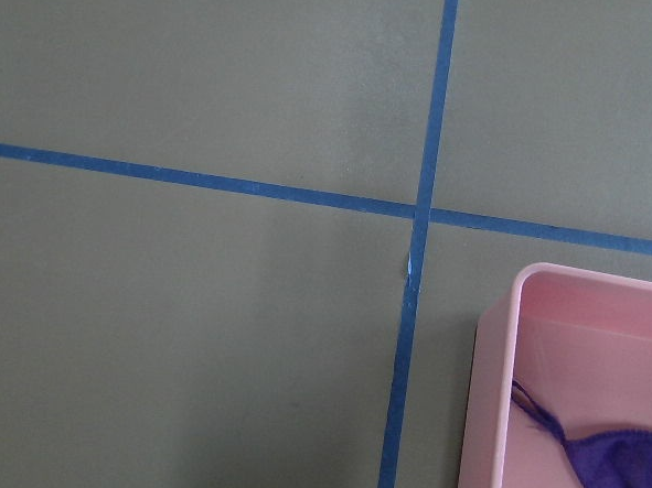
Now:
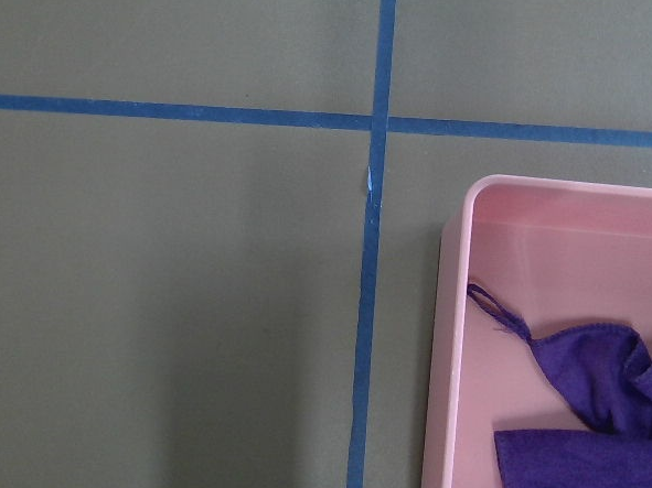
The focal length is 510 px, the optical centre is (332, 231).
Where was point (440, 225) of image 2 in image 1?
[476, 315]
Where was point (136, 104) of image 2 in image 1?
[198, 175]
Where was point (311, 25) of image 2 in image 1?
[366, 122]
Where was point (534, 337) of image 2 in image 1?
[569, 438]
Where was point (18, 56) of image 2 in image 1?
[97, 124]
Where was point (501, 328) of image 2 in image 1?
[534, 426]
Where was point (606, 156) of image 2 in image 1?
[638, 264]
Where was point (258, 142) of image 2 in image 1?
[307, 220]
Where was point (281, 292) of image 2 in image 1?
[315, 367]
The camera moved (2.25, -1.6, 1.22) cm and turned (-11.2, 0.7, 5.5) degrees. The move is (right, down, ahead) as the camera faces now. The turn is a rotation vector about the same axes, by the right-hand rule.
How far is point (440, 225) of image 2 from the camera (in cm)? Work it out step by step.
Same point in image 1: (476, 315)
Lens distortion: small
Without the rotation = (476, 315) rotated by (11.2, -0.7, -5.5) degrees = (470, 201)
Disparity in x = 470 - 440 = 30 px
Pixels from centre = 470 - 332 = 138 px
Depth = (focal length · move right - pixels from centre · move ahead) / disparity = (510 · 2.25 - 138 · 1.22) / 30 = (1147.5 - 168.36) / 30 = 979.14 / 30 = 32.6 cm
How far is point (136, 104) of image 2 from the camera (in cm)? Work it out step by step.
Same point in image 1: (198, 175)
Lens distortion: small
Without the rotation = (198, 175) rotated by (11.2, -0.7, -5.5) degrees = (176, 85)
Disparity in x = 176 - 136 = 40 px
Pixels from centre = 176 - 332 = -156 px
Depth = (focal length · move right - pixels from centre · move ahead) / disparity = (510 · 2.25 - (-156) · 1.22) / 40 = (1147.5 - (-190.32)) / 40 = 1337.82 / 40 = 33.4 cm
